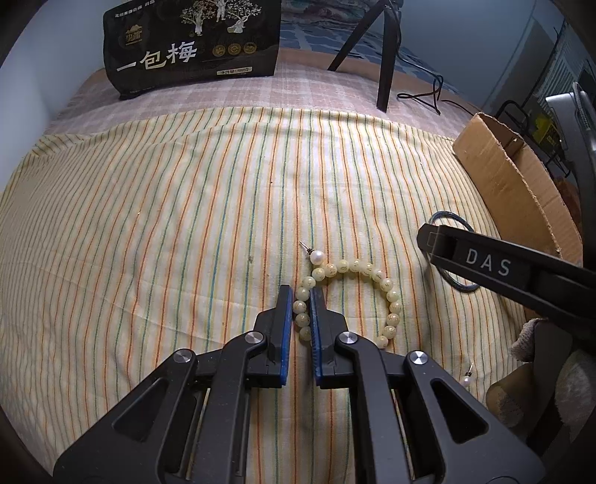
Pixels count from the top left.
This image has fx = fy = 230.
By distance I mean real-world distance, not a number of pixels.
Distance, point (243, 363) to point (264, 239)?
3.2in
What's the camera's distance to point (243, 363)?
2.6in
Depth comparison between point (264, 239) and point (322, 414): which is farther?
point (264, 239)
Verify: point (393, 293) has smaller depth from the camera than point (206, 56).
yes
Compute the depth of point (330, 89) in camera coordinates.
10.0in
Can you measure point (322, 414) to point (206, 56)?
14.2in
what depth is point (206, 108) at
7.8in
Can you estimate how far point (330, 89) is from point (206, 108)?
6.3in
